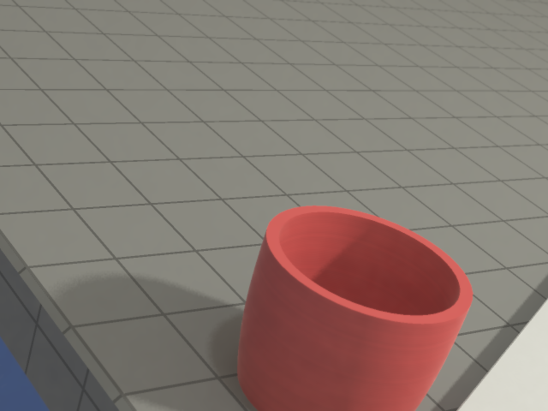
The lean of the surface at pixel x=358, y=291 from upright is 5°.
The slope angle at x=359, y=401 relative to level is 84°.
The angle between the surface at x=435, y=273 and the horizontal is 90°.
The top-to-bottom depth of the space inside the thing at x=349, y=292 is 3.9 cm.
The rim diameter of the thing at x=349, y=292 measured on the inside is 5.1 cm.
